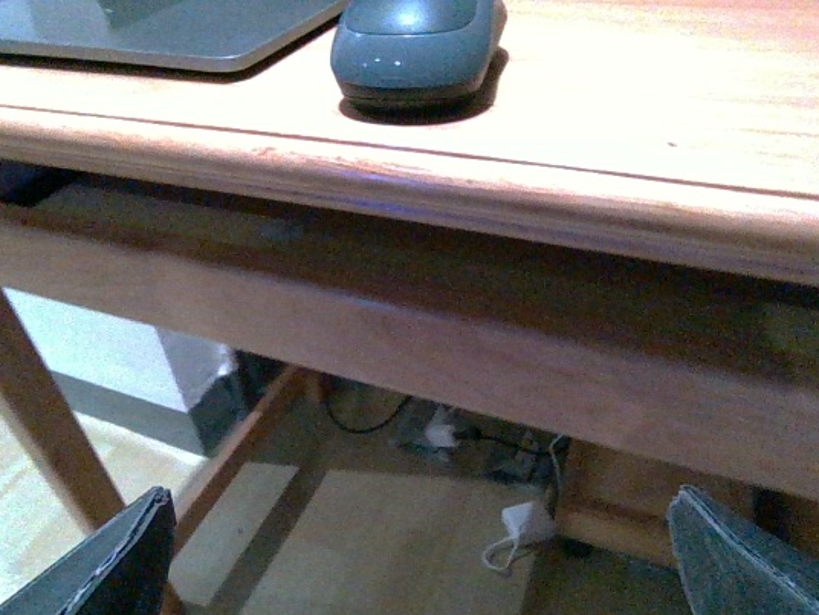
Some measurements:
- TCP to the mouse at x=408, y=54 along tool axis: 6.4 inches
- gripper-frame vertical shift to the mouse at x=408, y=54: 2.4 inches up
